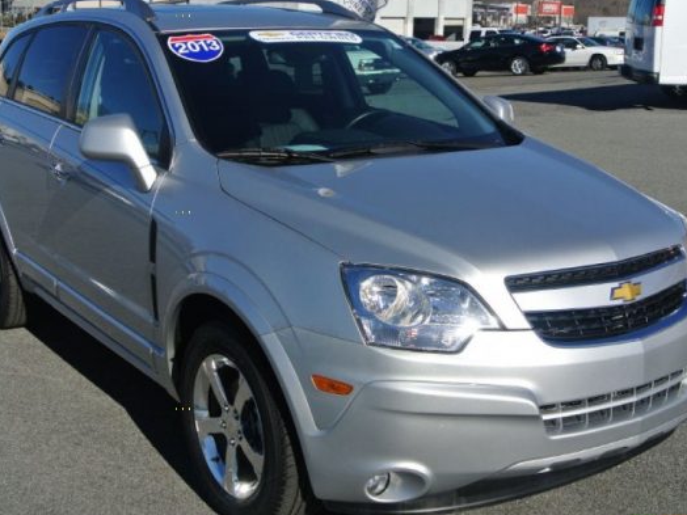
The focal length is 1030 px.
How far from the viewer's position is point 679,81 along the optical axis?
20.4 metres

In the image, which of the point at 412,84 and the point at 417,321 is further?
the point at 412,84

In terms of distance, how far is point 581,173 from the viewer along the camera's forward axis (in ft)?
13.8

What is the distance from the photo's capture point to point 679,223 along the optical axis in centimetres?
393

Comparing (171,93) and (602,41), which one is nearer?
(171,93)

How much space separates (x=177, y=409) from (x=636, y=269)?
8.05 feet

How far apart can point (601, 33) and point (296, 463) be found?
80486 mm

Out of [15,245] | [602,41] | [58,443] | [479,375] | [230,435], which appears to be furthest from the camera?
[602,41]

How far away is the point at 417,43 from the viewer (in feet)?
122

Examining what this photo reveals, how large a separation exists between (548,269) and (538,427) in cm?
50

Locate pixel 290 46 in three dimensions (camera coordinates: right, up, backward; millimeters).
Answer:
(-245, 975, -4746)

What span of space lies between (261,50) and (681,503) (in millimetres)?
2605

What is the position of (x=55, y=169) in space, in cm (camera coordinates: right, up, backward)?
(-140, 43, -498)

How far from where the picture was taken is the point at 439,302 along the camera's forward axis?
10.6ft

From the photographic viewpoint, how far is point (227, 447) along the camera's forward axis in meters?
3.85

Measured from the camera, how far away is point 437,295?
10.6 feet

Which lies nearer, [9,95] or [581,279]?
[581,279]

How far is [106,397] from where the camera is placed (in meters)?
5.17

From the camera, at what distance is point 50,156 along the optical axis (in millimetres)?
5055

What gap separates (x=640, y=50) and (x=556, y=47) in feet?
57.8

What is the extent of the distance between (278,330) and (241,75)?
61.3 inches

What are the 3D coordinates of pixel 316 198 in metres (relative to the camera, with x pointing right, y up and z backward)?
(-0.09, 0.21, -3.62)

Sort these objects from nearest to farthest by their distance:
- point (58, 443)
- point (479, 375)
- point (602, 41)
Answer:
point (479, 375)
point (58, 443)
point (602, 41)
